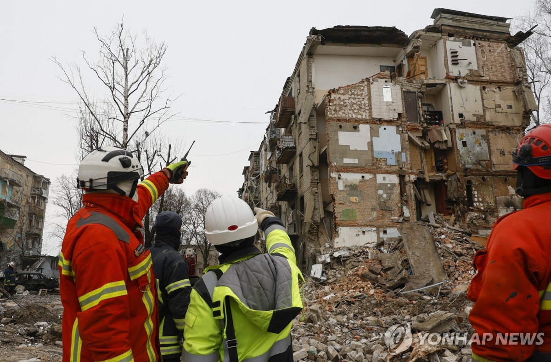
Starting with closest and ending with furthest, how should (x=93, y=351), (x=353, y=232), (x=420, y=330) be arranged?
(x=93, y=351) → (x=420, y=330) → (x=353, y=232)

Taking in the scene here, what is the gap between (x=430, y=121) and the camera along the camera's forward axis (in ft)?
73.1

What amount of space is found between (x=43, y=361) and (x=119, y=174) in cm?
572

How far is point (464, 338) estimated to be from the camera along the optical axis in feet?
18.9

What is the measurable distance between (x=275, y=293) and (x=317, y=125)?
73.1 ft

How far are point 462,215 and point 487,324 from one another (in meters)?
20.9

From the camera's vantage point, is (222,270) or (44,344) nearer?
(222,270)

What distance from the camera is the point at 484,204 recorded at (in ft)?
67.5

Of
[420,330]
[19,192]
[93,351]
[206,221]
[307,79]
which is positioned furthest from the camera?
[19,192]

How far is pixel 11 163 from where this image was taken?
41062 millimetres

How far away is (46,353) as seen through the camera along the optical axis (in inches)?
258

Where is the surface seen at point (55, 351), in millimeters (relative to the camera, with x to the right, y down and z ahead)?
(-4199, 3240, 6730)

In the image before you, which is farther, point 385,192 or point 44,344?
point 385,192

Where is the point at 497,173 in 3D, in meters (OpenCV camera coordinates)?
(13.25, -0.44, 21.06)

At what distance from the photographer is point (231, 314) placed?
186cm

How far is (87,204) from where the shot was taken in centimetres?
220

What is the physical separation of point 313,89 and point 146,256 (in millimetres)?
22608

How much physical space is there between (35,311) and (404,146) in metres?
19.0

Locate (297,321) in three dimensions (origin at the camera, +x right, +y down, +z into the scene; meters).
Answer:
(0.58, 3.63, 9.15)

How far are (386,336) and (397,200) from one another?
14.5 metres

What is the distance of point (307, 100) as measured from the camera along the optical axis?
2352 centimetres

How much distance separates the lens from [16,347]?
23.1 ft
